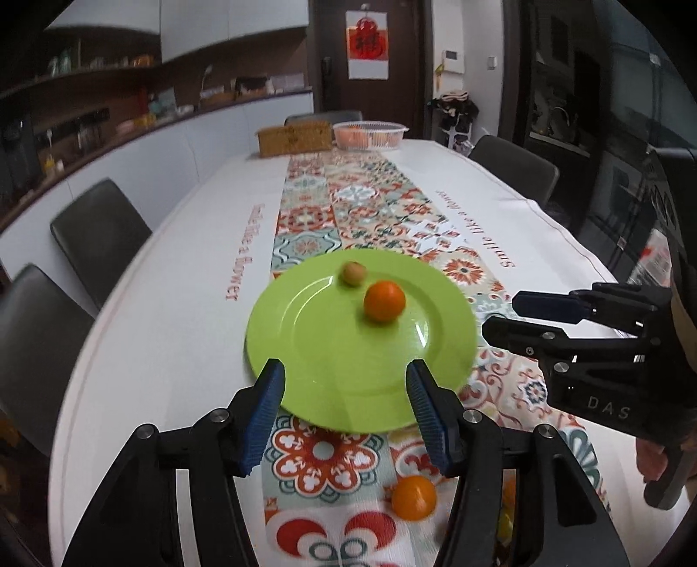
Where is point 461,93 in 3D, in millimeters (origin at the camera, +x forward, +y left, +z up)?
(1492, -902, 1572)

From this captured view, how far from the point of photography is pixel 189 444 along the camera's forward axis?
0.204 feet

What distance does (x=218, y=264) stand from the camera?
0.358m

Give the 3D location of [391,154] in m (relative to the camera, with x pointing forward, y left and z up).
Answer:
(0.761, -0.148, 0.451)

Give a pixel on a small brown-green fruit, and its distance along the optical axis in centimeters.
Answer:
[352, 274], 29.3 centimeters

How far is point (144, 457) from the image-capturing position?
53mm

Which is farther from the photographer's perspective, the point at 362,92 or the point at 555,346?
the point at 362,92

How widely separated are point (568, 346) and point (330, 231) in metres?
0.362

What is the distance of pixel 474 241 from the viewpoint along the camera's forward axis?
14.81 inches

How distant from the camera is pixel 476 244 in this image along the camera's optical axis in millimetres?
372

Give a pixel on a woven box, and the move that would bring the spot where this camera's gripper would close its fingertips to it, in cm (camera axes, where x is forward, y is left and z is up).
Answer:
(293, 137), offset (64.0, 17.2, 56.5)

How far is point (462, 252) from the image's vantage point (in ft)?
1.166

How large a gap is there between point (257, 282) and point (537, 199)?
65.0 centimetres

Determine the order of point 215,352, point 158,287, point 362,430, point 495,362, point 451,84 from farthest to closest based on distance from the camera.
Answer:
point 451,84 > point 158,287 > point 215,352 > point 495,362 > point 362,430

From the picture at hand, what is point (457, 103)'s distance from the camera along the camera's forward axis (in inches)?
58.87

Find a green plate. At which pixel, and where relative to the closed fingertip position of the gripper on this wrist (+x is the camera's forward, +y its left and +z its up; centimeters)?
[314,349], offset (11.2, 2.8, -1.4)

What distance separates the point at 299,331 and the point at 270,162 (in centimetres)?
69.2

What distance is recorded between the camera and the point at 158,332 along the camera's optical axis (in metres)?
0.267

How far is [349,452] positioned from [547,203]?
67.1 cm

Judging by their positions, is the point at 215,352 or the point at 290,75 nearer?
the point at 215,352
